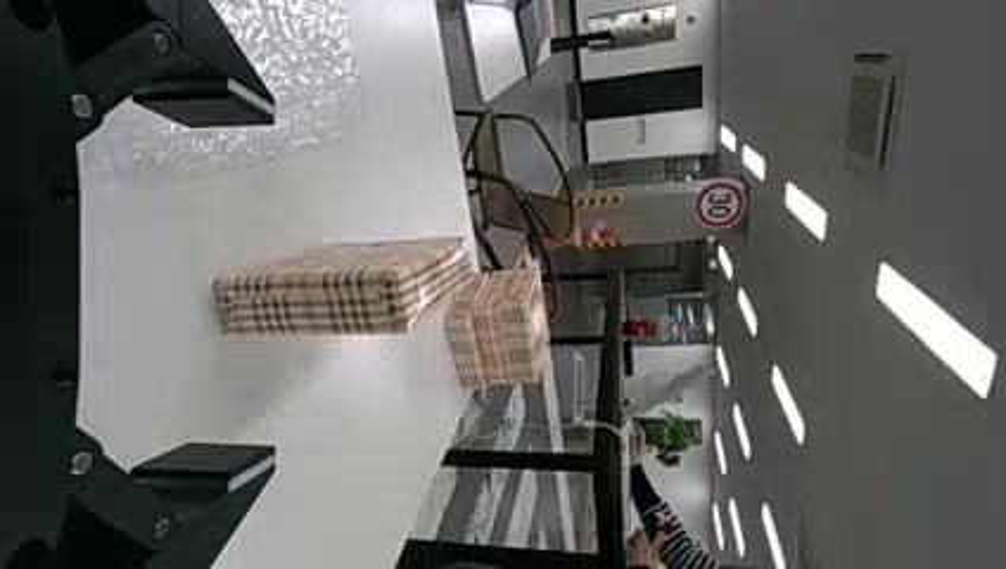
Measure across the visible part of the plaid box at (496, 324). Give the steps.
Actual size ≈ 13.1 cm
Endpoints: (492, 274), (502, 383)
Apparent size = √((502 − 492)² + (383 − 274)²) = 109 px
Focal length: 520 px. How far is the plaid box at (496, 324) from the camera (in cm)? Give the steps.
Depth = focal length × actual size / apparent size = 520 × 13.1 / 109 = 62.5 cm
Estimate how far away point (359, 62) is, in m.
0.43
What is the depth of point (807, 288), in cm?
496.2
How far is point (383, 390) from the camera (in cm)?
43.9
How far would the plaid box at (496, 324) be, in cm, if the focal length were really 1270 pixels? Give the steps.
Depth = focal length × actual size / apparent size = 1270 × 13.1 / 109 = 152.6 cm
